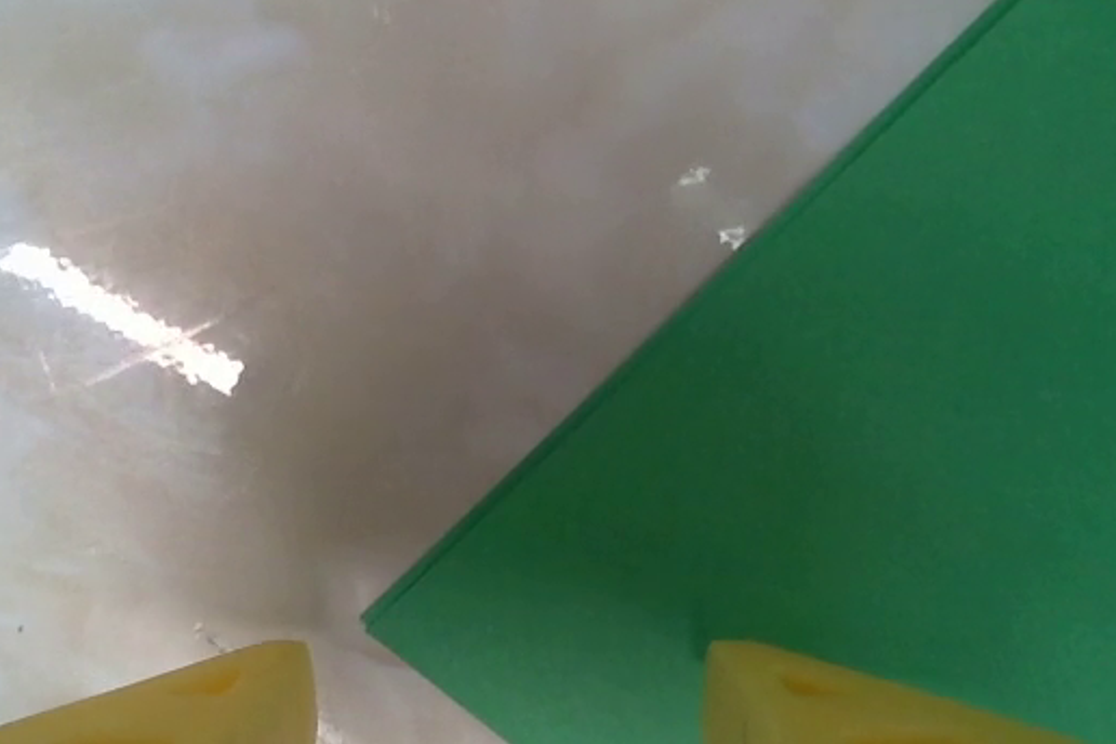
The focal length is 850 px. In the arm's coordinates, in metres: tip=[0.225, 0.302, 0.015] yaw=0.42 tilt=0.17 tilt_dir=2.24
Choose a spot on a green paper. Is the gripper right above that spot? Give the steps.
Green paper: at (900, 457)
Spot straight below the gripper: (512, 644)
Gap right in the picture ≈ 0.041 m
Gap up in the picture ≈ 0.025 m
Picture right, in the arm's axes = (cos(yaw), sin(yaw)) = (cos(0.42), sin(0.42)) = (0.913, 0.408)
Picture up, in the arm's axes = (-sin(yaw), cos(yaw)) = (-0.408, 0.913)
Move = gap right × picture right + gap up × picture up = 0.041 × (0.913, 0.408) + 0.025 × (-0.408, 0.913) = (0.027, 0.040) m
New position = tip + move = (0.225, 0.302) + (0.027, 0.040) = (0.252, 0.342) m
Distance to move = √(0.027² + 0.040²) = 0.048 m
Lined up (within 0.02 m)? 0.048 ≥ 0.02, so no
